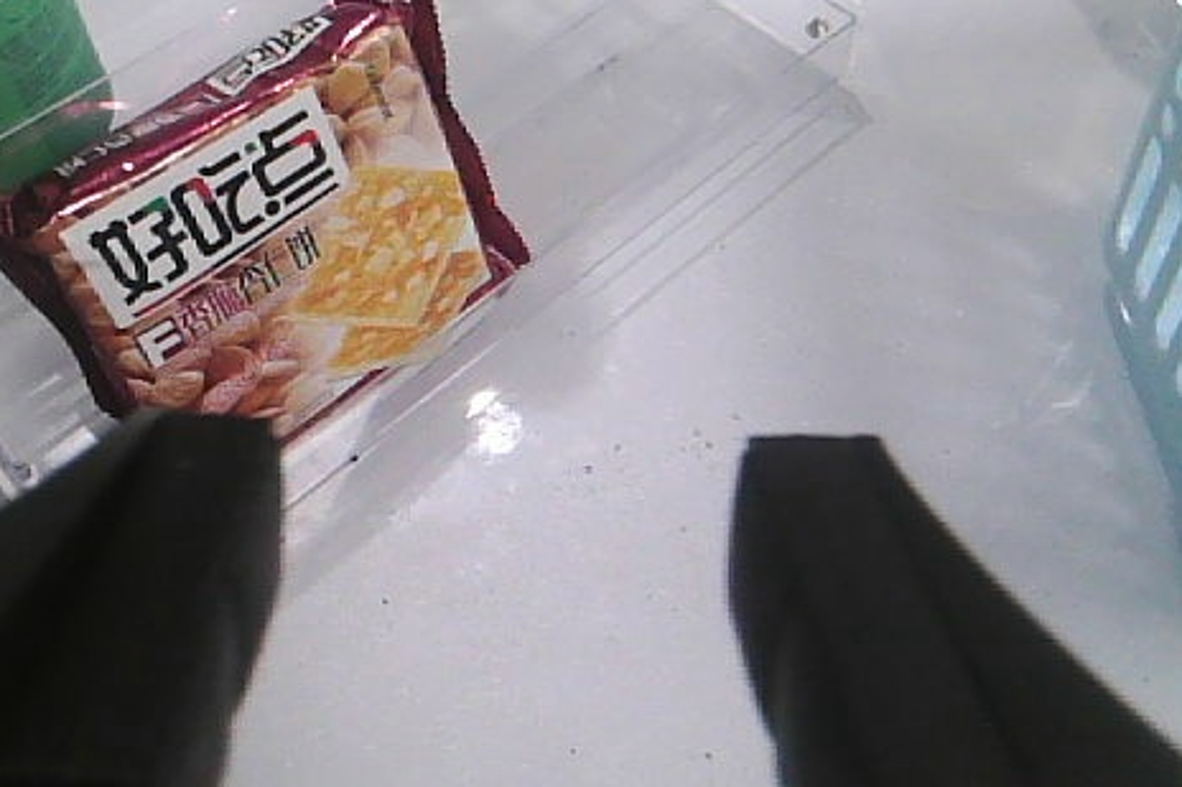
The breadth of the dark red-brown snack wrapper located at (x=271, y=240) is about 13.6 cm.
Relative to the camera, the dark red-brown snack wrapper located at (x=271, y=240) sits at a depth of 36.3 cm.
